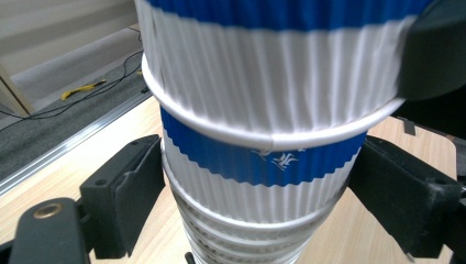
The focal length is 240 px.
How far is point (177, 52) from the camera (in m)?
0.043
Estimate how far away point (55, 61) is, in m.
1.642
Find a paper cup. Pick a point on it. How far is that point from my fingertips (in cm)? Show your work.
Where the fingertips would meet: at (253, 147), depth ≈ 11.4 cm
Paper cup: at (266, 65), depth ≈ 3.9 cm
Ahead = object depth − fingertip depth = 3.9 − 11.4 = -7.5 cm
Right of the fingertips ≈ -0.4 cm
Down from the fingertips ≈ -1.8 cm
Total distance = √(ahead² + right² + down²) = √((-7.5)² + (-0.4)² + (-1.8)²) = 7.7 cm
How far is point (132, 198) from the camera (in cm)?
7.1
